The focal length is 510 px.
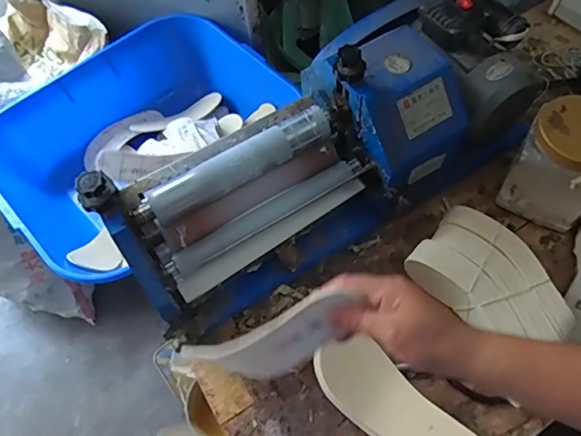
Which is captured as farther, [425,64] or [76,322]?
[76,322]

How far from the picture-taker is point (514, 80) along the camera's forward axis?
72.7cm

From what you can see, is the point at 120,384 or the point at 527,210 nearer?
the point at 527,210

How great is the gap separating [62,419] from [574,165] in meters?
1.368

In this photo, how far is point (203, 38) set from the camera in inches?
46.01

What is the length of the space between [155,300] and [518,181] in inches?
21.61

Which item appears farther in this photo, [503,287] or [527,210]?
[527,210]

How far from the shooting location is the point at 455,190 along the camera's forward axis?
0.839m

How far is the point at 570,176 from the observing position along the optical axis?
26.53 inches

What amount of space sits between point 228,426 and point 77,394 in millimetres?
900

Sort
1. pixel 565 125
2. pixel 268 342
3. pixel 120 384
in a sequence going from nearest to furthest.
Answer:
pixel 268 342 < pixel 565 125 < pixel 120 384

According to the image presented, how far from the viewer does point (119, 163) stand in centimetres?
96.0

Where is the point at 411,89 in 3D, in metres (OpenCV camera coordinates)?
(0.162, -0.171, 0.665)

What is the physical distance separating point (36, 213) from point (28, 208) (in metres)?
0.019

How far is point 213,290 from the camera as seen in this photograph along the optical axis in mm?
696

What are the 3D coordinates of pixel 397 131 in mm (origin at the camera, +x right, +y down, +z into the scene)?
(143, -115, 670)

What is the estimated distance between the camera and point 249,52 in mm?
1156

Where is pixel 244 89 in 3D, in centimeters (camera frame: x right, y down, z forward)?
(-11.2, -31.2, 122.2)

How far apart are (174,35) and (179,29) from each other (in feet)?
0.061

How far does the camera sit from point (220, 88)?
4.076 ft

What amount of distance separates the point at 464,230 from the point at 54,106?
3.138 ft

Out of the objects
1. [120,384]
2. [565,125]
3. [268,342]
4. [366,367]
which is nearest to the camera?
[268,342]

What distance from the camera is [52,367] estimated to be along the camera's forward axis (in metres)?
1.456
